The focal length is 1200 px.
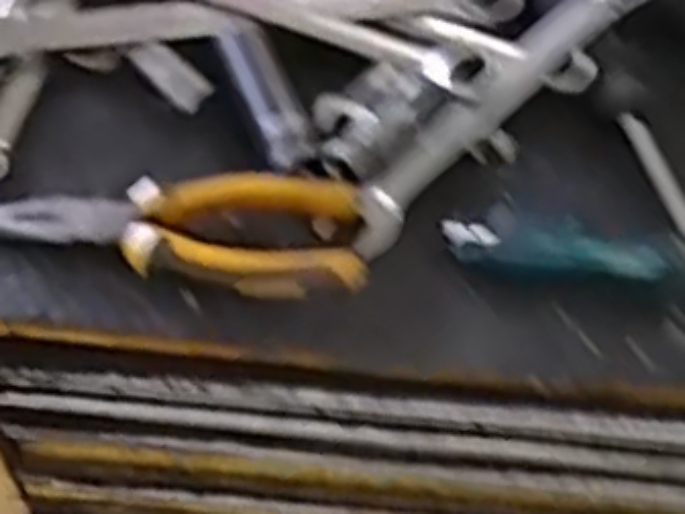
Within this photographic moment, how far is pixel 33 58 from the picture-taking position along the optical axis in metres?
0.57

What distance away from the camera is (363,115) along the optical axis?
57.2cm

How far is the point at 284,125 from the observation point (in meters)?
0.55

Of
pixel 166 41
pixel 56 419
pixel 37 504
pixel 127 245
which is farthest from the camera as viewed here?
pixel 37 504

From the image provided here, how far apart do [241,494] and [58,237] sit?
0.35 m

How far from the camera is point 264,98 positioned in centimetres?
55.6

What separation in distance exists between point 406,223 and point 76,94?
0.565ft

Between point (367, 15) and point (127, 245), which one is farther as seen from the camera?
point (367, 15)

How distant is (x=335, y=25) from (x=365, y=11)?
0.02 meters

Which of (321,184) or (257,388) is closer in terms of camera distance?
(321,184)

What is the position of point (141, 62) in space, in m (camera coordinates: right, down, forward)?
(-0.095, -0.092, 0.561)

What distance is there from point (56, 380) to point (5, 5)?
192 mm

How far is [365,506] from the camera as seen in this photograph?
84.0cm

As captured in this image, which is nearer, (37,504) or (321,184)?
(321,184)

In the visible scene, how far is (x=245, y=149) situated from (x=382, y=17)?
10.1 centimetres

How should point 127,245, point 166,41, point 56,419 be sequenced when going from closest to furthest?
point 127,245 < point 166,41 < point 56,419

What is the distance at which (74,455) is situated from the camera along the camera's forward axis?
80.6cm

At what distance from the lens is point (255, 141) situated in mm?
557

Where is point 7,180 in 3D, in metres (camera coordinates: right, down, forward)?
(-0.155, -0.035, 0.545)

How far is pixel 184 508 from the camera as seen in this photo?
0.85 meters

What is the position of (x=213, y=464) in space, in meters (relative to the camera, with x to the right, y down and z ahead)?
(-0.087, 0.138, 0.804)

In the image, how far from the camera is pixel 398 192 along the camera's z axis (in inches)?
21.89

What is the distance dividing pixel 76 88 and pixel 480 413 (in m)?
0.26
